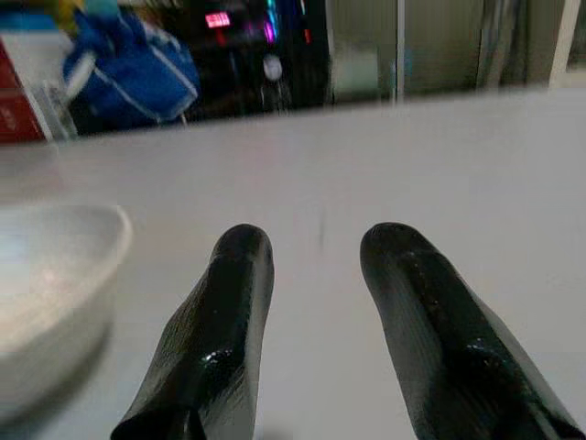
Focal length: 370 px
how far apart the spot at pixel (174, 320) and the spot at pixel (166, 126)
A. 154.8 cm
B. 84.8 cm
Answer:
B
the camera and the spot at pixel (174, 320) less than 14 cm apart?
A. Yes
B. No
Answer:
A
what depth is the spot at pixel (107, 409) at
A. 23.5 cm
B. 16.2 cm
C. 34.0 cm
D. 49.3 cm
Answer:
B
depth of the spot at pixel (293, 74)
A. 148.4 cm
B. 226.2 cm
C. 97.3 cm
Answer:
C
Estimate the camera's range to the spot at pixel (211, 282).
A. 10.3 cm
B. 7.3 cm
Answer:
B
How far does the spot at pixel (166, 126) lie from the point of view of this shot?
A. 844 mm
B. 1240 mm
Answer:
A
